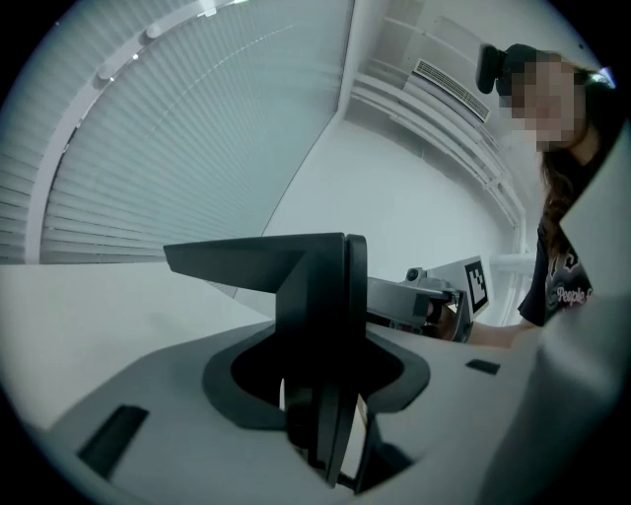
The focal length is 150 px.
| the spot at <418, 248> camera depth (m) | 1.257 |
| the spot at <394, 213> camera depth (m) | 1.279 |
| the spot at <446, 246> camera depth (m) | 1.277 |
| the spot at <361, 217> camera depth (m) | 1.257 |
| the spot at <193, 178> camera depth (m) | 0.344 |
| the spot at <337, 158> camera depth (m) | 1.313 |
